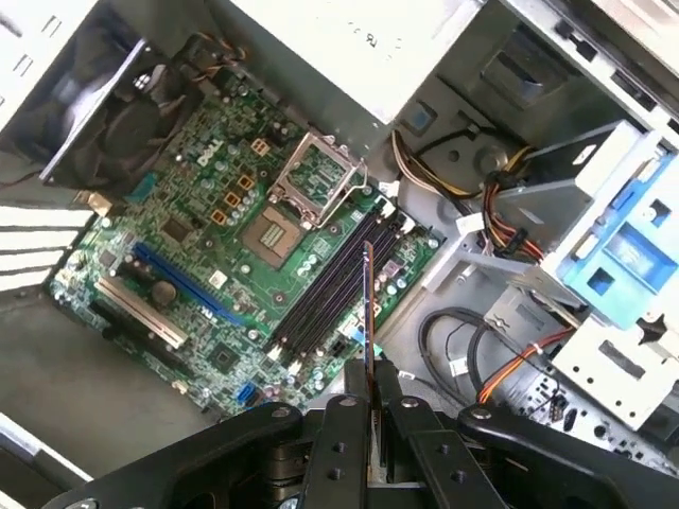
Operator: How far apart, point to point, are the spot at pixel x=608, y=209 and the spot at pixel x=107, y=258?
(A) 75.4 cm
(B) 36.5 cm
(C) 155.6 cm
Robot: B
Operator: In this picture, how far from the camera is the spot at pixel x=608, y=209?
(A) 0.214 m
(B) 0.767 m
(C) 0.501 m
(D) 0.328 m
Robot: A
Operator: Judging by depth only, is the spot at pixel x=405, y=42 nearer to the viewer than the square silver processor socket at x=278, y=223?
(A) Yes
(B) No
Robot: A
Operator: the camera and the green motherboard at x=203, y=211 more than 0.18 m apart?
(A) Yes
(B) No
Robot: A
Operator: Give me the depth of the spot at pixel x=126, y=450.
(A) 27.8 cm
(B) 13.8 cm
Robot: A
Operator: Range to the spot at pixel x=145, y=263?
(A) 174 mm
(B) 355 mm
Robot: B
